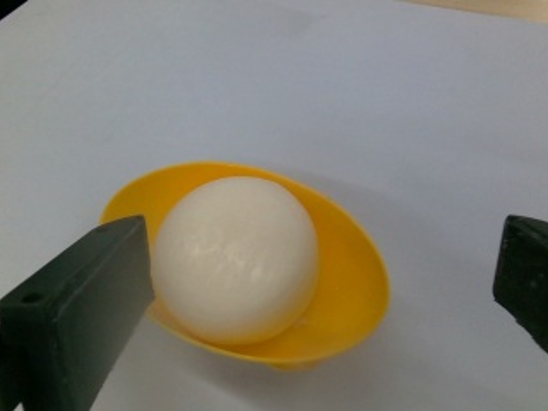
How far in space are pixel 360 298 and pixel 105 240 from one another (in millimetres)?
106

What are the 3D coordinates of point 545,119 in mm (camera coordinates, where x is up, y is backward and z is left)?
(52, -215, -162)

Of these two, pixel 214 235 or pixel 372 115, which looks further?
pixel 372 115

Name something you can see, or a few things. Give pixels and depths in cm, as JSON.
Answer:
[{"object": "white egg", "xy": [235, 257], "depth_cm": 14.0}, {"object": "yellow egg cup", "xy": [353, 283], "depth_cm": 15.7}]

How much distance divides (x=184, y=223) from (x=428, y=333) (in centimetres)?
12.2

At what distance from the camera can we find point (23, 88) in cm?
32.7

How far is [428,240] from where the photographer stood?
19.2cm

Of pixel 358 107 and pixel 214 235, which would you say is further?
pixel 358 107

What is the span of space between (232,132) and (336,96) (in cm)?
7.5

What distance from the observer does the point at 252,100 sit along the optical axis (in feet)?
0.871

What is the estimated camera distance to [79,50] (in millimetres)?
340

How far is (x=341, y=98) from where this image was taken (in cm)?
25.1

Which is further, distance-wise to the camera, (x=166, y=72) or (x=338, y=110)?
(x=166, y=72)

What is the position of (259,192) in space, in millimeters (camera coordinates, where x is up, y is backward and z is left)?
(5, -153, 6)

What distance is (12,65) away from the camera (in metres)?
0.348

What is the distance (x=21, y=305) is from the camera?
0.194 ft

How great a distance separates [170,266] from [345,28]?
0.235m

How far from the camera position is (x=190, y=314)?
0.457 feet
